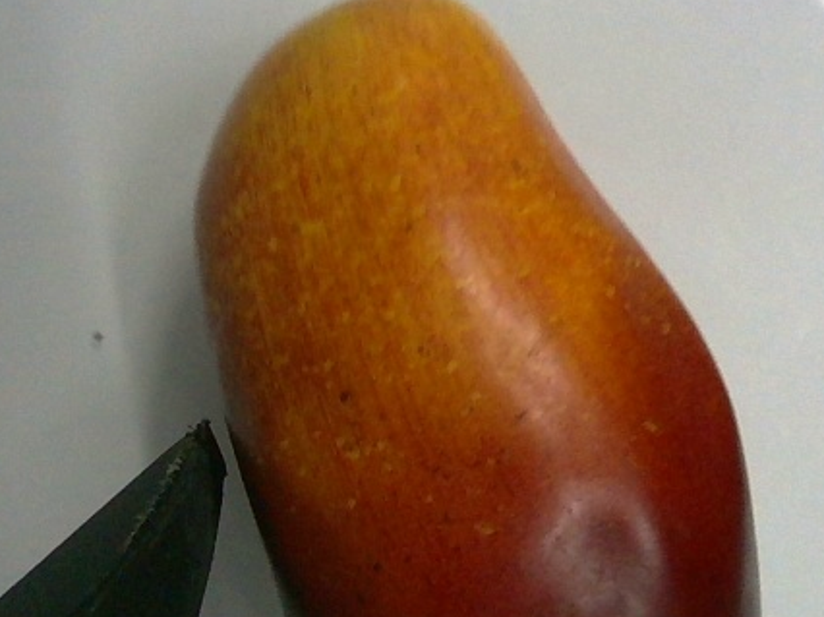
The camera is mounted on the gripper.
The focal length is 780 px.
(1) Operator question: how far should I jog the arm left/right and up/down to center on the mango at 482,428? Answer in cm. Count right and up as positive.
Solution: (-0.8, +2.1)
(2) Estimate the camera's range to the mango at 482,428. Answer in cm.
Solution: 7.5
